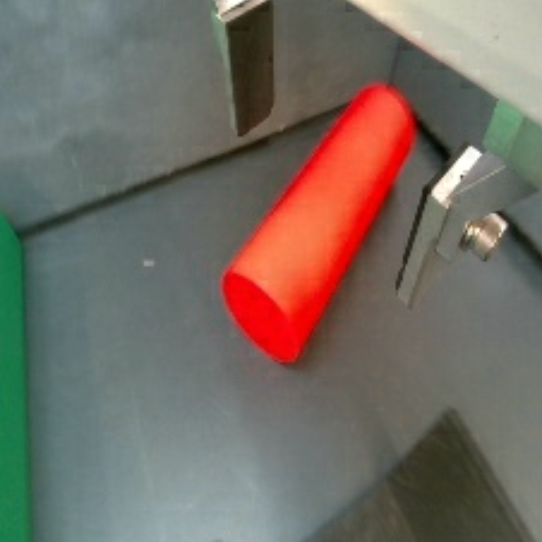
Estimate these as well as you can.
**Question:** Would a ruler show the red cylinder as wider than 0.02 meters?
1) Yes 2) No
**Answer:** 1) Yes

